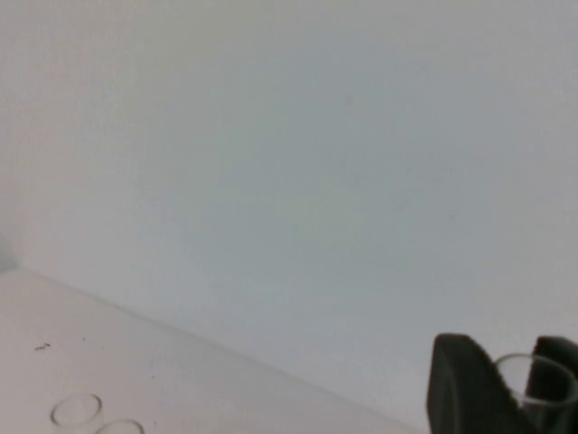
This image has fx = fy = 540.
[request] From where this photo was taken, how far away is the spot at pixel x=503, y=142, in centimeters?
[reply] 29.7 cm.
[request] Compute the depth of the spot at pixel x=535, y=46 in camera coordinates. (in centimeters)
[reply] 27.4 cm.
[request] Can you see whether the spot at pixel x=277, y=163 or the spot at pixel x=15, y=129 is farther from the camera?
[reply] The spot at pixel x=15, y=129.
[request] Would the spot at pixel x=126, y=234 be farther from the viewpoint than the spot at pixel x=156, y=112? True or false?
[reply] True.
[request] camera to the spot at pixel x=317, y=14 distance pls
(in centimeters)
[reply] 31.8 cm.
